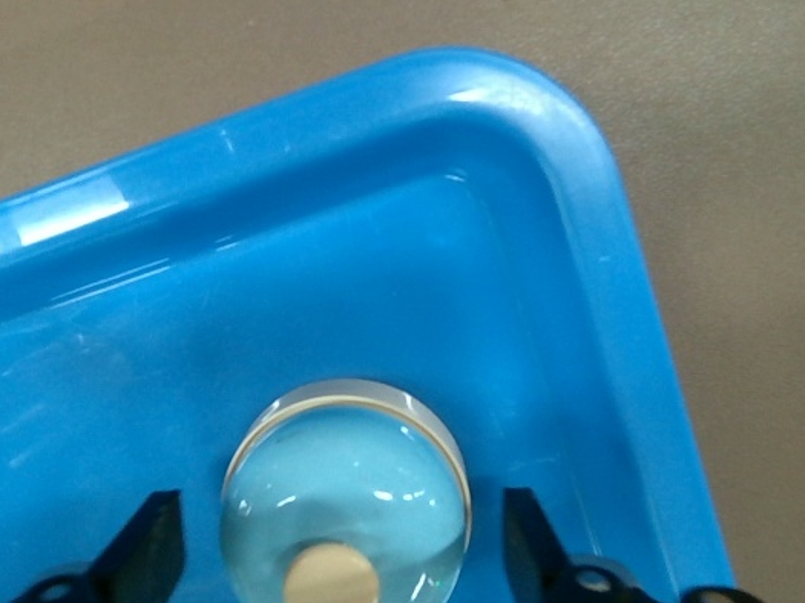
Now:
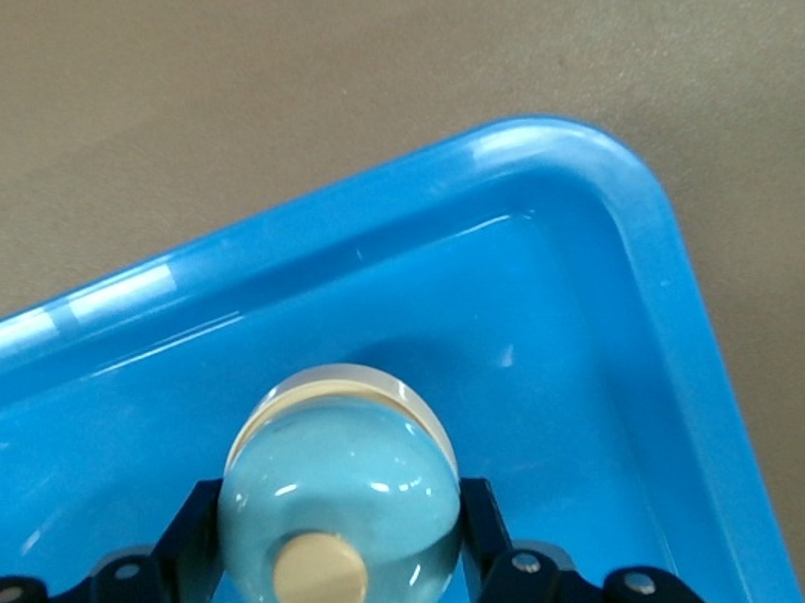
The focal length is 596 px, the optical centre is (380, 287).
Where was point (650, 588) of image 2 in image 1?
on the gripper
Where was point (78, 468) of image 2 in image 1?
out of view
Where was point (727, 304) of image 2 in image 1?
[686, 292]
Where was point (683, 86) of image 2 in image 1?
[649, 36]
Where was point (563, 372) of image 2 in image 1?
[496, 361]
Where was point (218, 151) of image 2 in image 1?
[106, 86]
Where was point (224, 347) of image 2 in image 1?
[108, 316]
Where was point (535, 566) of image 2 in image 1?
on the gripper
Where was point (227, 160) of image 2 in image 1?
[116, 97]
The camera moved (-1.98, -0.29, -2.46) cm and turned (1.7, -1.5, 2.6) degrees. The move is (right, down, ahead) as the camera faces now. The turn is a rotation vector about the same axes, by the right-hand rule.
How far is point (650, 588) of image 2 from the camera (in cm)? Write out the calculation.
In image 1: it moves with the camera, so can't triangulate
Depth by eye ~ 10.1 cm
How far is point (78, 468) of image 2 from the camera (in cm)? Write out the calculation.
In image 1: out of view, so can't triangulate
Depth by eye ~ 19.4 cm
